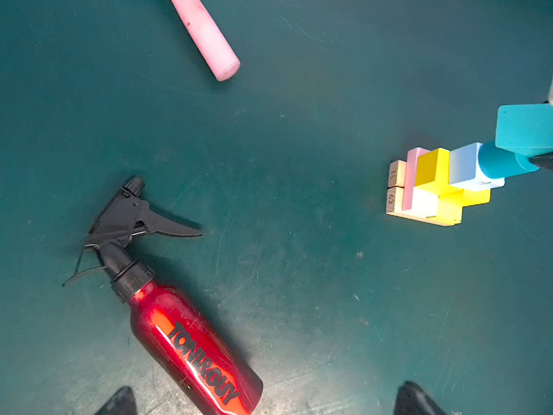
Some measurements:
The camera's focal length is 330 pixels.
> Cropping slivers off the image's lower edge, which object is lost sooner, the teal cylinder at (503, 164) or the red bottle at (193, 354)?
the red bottle
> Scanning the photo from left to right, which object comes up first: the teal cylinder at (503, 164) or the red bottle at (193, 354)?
the red bottle
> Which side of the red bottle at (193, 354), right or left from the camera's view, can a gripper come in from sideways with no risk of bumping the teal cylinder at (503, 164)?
left
